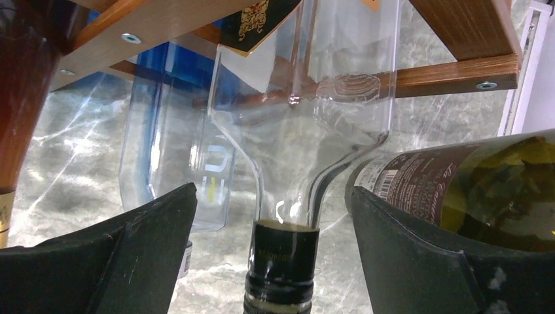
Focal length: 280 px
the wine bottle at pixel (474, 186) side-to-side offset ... Right 77 mm
